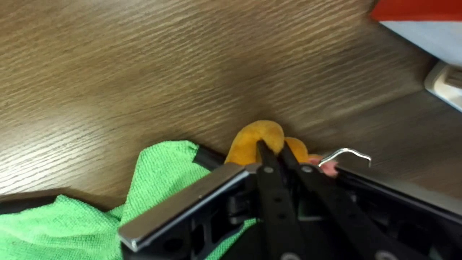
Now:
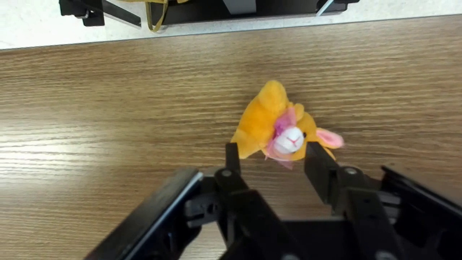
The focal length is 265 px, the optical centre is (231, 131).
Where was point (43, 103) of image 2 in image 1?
out of view
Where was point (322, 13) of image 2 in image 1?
out of view
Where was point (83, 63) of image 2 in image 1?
out of view
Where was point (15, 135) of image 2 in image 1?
out of view
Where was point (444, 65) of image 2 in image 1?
out of view
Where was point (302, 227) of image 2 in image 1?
on the gripper
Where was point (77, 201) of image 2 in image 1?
[16, 21]
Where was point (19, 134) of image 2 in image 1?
out of view
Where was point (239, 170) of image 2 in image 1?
on the gripper
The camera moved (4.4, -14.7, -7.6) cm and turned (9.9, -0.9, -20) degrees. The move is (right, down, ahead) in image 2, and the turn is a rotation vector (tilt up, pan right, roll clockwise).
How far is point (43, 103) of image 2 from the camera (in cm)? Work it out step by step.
In image 1: out of view, so can't triangulate
Depth by eye ≈ 23.4 cm
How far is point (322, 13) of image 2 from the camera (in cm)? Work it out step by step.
In image 1: out of view, so can't triangulate
Depth by eye ≈ 18.7 cm
